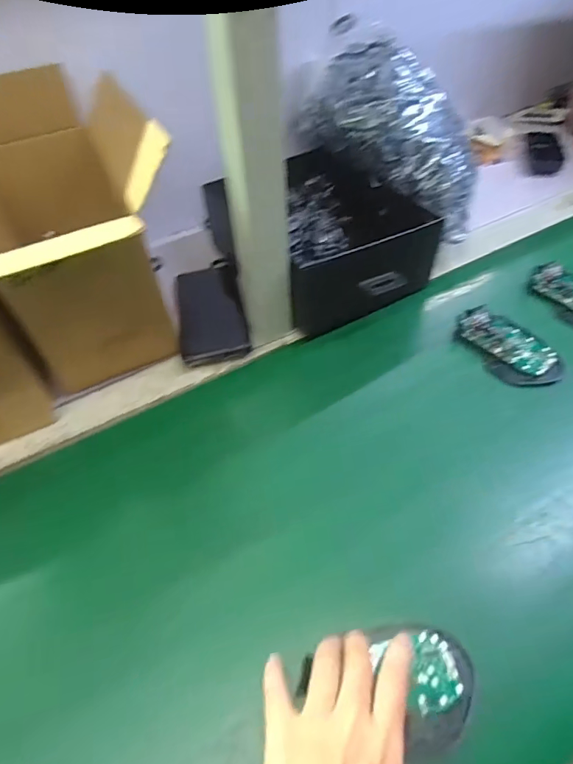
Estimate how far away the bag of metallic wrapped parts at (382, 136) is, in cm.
57.8
